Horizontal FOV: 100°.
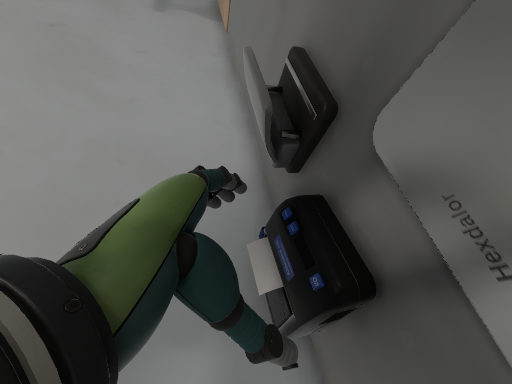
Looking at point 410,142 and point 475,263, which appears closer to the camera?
point 475,263

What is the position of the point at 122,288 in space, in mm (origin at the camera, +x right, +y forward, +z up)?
(-41, 66, -30)

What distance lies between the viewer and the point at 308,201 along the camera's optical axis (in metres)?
0.213

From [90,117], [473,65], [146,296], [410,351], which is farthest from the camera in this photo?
[90,117]

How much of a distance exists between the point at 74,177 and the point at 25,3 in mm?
540

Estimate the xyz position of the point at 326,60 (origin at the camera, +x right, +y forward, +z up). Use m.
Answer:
(0.070, 0.215, 0.131)

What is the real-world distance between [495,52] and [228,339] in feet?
1.030

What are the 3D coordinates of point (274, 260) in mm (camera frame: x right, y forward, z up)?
(19, 226, -72)

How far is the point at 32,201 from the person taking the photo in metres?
0.285

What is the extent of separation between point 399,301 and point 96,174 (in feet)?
1.305

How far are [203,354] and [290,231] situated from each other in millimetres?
177

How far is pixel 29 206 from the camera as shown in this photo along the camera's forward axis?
0.922 feet

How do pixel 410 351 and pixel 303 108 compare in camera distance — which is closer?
pixel 410 351

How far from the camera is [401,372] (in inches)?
6.12

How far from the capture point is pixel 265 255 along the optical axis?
23.1cm

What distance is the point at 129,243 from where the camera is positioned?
7.7 cm

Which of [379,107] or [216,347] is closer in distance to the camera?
[379,107]

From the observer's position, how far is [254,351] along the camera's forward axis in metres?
0.119

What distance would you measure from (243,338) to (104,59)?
60.1cm

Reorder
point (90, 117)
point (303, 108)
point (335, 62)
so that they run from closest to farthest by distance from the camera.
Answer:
point (335, 62) → point (303, 108) → point (90, 117)

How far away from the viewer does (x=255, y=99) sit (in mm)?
214

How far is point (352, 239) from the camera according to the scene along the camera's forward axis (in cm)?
19.5

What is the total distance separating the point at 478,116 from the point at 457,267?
0.229 feet
